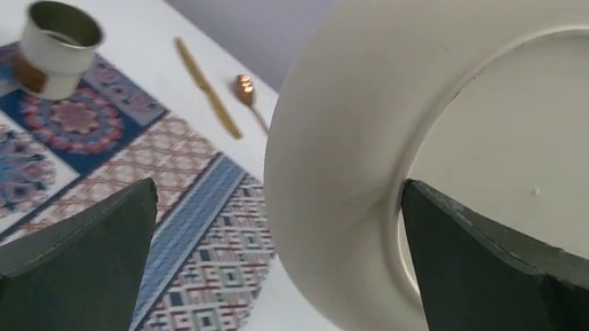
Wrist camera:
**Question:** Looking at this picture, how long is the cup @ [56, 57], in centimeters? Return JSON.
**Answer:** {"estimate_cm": 10.5}

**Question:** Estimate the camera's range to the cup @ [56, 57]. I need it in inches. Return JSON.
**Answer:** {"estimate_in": 17.7}

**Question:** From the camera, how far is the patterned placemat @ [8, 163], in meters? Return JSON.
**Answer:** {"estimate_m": 0.409}

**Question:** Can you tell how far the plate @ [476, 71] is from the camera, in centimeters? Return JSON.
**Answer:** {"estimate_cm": 13.2}

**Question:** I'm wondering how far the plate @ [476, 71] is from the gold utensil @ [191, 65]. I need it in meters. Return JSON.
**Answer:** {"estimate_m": 0.613}

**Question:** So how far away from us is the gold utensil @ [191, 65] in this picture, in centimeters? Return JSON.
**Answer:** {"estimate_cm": 70.4}

